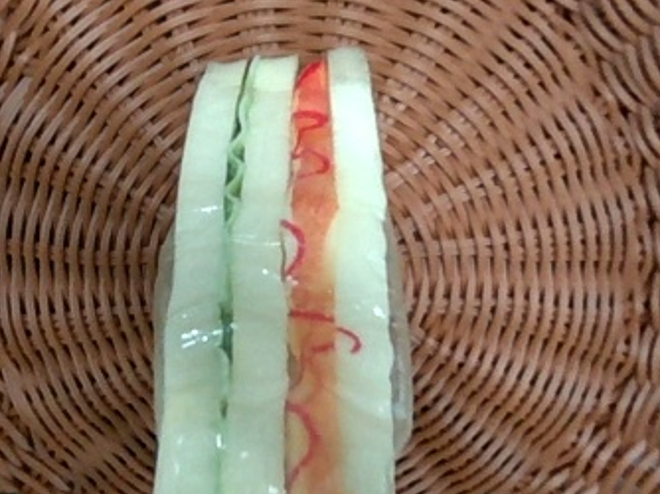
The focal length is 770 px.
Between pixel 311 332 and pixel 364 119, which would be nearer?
pixel 311 332

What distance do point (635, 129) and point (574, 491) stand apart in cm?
11.7

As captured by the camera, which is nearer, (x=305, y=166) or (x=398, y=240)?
(x=305, y=166)

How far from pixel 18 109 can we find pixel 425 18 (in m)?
0.126

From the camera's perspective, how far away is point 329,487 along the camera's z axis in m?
0.148

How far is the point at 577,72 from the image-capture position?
9.17 inches

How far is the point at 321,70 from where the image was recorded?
208mm

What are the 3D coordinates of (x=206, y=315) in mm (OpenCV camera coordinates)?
(-27, 15, 168)

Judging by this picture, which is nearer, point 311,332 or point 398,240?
point 311,332

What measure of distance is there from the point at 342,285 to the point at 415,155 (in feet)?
0.246

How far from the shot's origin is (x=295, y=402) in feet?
0.512

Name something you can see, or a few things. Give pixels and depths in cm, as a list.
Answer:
- sandwich (279,392): 15.7 cm

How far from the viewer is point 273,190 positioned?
0.184 m

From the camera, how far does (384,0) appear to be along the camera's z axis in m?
0.229

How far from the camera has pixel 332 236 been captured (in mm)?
177

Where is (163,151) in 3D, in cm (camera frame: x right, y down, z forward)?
(-5.1, -2.9, 23.3)

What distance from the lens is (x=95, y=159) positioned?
0.776ft

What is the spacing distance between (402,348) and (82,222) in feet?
0.384
